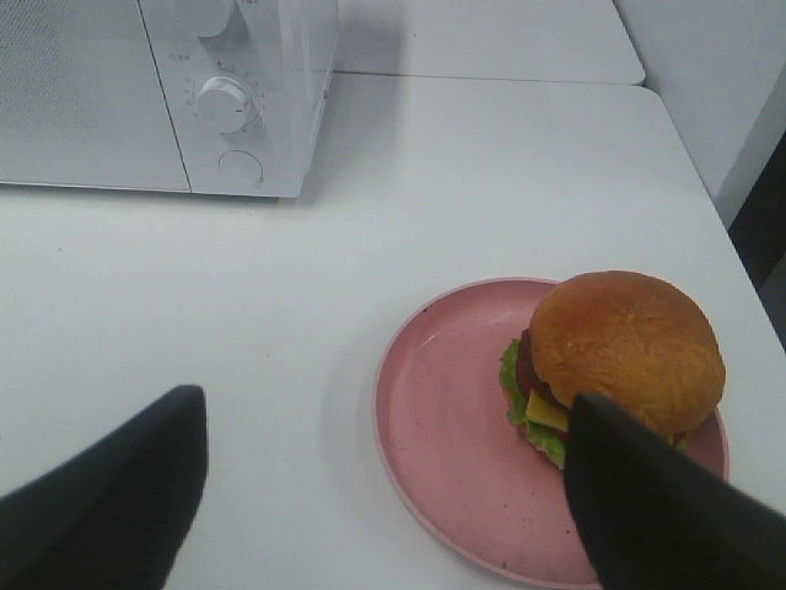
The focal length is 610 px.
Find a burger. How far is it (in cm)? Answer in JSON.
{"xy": [628, 349], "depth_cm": 30.8}
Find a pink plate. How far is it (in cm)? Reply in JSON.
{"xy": [455, 417], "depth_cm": 37.9}
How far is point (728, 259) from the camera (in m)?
0.482
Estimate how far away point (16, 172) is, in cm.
49.4
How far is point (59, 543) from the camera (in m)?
0.066
